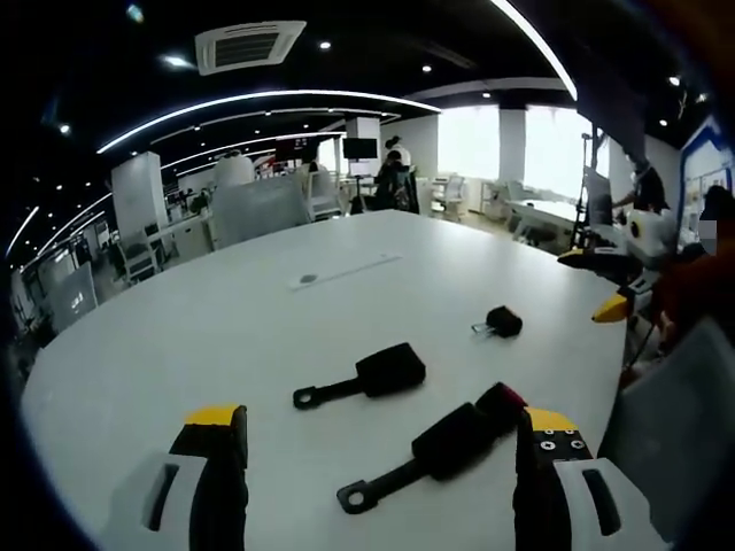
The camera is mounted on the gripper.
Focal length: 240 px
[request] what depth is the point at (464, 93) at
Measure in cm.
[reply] Around 346.1 centimeters.
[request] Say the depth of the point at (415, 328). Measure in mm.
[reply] 368 millimeters, roughly.
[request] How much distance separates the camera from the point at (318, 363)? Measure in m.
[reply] Maybe 0.310 meters.
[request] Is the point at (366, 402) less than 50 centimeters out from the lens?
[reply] Yes.
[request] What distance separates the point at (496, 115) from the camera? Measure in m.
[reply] That's 3.259 meters.
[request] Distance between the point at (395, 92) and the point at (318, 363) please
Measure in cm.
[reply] The distance is about 562.4 centimeters.
